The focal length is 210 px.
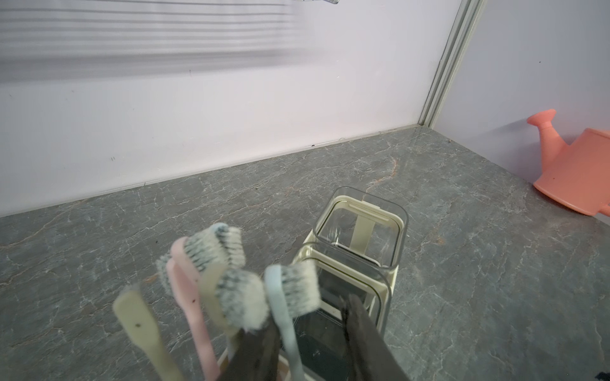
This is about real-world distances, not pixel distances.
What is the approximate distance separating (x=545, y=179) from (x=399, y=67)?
0.379m

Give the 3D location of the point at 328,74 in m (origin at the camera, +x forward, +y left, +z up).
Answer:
(0.471, -0.046, 0.233)

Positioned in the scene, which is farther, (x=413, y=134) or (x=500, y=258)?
(x=413, y=134)

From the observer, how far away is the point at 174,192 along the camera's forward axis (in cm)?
37.4

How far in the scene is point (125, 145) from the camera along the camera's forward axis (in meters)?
0.373

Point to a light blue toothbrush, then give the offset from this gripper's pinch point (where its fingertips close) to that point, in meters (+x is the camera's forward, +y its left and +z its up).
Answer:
(280, 307), offset (-0.024, 0.009, 0.013)

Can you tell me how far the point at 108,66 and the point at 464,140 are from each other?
30.99 inches

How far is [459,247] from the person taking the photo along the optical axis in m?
0.319

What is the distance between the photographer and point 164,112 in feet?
1.225

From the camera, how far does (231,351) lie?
7.5 centimetres

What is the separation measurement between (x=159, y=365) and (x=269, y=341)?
6.6 centimetres

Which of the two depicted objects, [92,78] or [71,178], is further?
[71,178]

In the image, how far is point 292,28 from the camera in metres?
0.393

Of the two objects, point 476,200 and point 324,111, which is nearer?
point 476,200

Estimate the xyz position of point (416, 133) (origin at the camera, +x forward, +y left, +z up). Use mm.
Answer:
(595, -302, 140)

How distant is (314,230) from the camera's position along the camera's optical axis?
0.658ft

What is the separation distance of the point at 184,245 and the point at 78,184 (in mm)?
449

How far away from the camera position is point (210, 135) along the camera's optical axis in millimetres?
427
